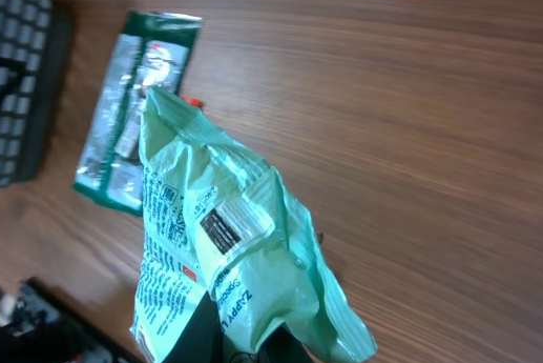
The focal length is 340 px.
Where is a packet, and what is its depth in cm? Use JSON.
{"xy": [155, 39], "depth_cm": 48.9}
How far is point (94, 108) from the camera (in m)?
0.55
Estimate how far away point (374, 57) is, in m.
0.36
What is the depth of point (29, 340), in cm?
44.1
